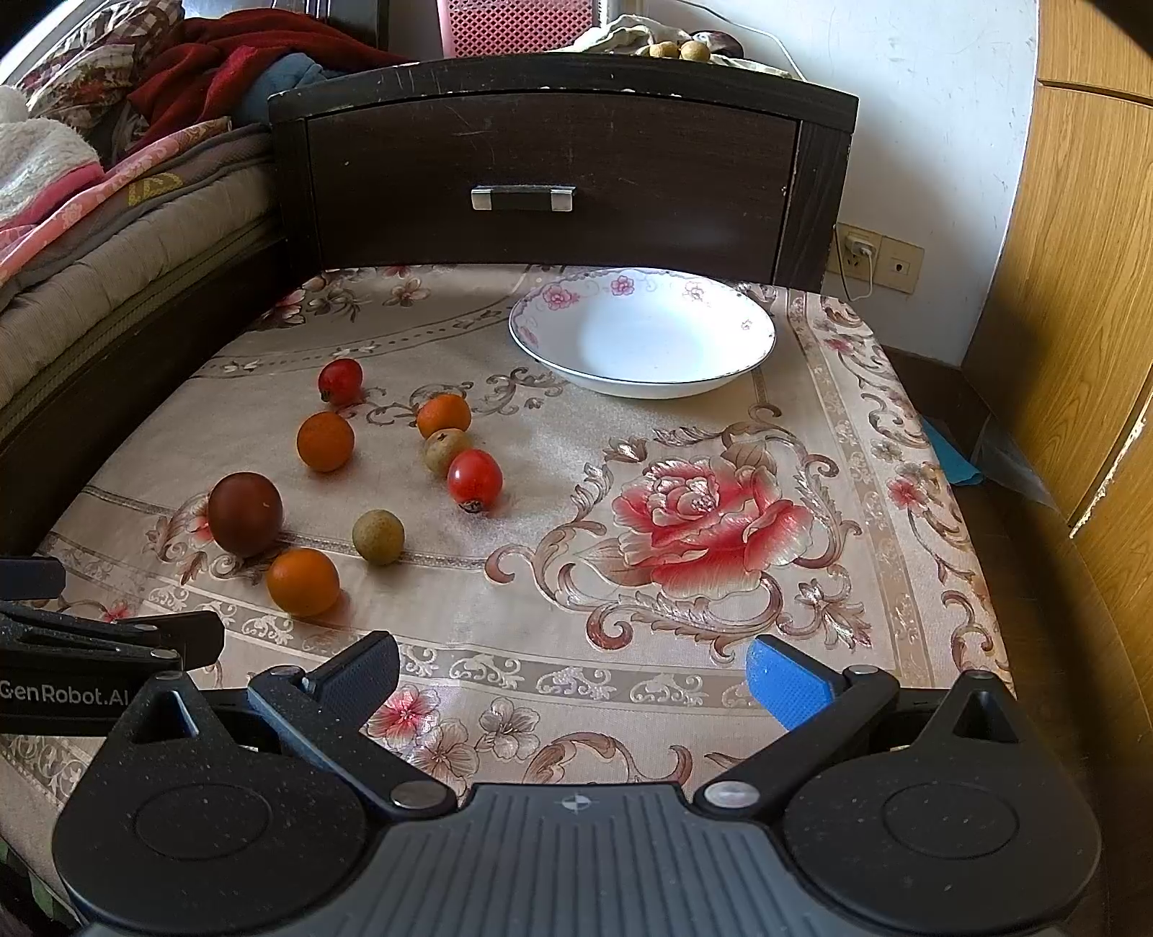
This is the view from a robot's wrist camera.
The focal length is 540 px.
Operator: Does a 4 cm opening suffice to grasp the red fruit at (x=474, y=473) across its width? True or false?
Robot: True.
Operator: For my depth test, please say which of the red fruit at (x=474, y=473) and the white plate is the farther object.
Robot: white plate
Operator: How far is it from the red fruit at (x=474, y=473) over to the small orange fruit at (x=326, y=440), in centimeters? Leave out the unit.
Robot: 9.7
